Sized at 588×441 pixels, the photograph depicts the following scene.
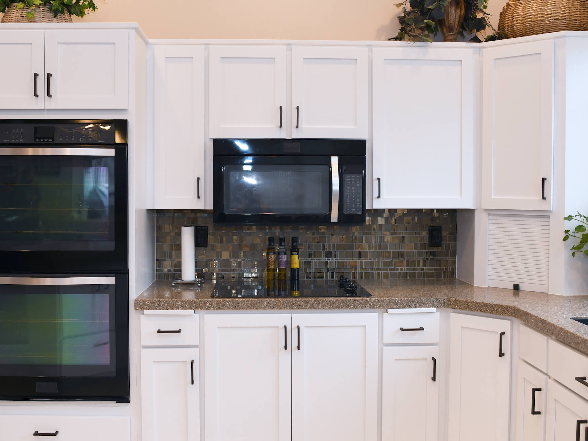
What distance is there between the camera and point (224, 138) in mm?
2195

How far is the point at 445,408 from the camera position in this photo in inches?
80.5

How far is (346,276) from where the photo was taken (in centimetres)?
254

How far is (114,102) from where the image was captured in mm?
1971

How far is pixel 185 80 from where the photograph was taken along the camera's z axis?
2.19 metres

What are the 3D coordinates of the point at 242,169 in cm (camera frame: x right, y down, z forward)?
(-25, -25, 218)

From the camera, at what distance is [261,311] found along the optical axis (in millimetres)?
2010

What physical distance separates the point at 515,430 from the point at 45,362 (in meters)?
2.05

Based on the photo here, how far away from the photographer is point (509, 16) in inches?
89.1

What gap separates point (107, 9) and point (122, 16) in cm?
10

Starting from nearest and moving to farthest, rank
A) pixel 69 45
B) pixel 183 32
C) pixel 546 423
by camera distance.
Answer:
pixel 546 423 → pixel 69 45 → pixel 183 32

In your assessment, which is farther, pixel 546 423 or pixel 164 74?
pixel 164 74

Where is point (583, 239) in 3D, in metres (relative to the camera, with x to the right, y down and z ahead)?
(1.30, 0.09, 2.00)

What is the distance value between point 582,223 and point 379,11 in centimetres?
156

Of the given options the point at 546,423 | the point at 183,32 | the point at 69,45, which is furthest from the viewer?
the point at 183,32

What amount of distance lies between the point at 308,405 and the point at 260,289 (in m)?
0.58

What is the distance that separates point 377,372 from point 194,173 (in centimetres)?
130

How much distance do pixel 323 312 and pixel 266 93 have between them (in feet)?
3.61

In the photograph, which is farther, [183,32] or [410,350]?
[183,32]

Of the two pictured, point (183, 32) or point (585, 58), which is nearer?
point (585, 58)

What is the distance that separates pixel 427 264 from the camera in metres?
2.57

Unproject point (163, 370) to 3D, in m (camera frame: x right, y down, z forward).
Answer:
(-0.59, 0.68, 1.99)

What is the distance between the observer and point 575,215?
2064 mm
